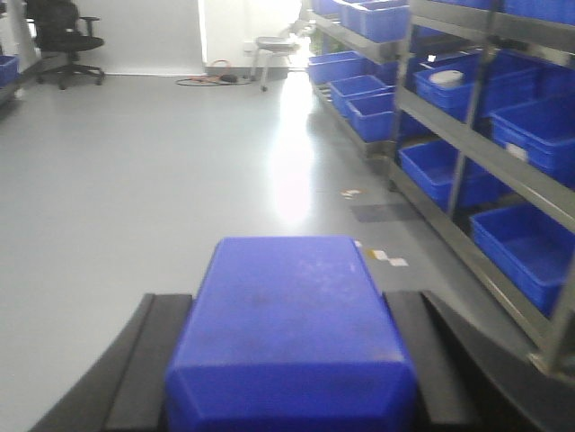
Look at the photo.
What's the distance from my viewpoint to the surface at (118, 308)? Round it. 1.6 m
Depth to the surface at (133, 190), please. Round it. 2.3 m
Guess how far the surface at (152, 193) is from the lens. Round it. 2.3 m
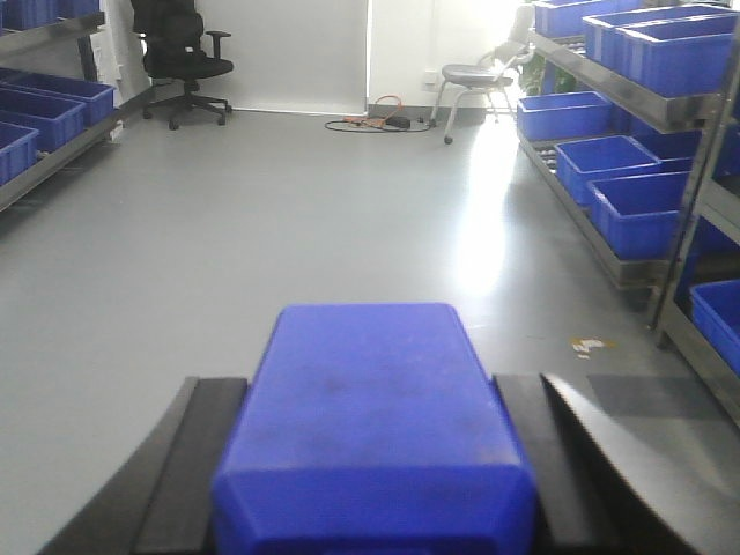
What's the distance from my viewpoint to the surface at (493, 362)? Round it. 1.7 m
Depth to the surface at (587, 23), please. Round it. 2.2 m
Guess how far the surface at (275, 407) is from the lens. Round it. 0.1 m
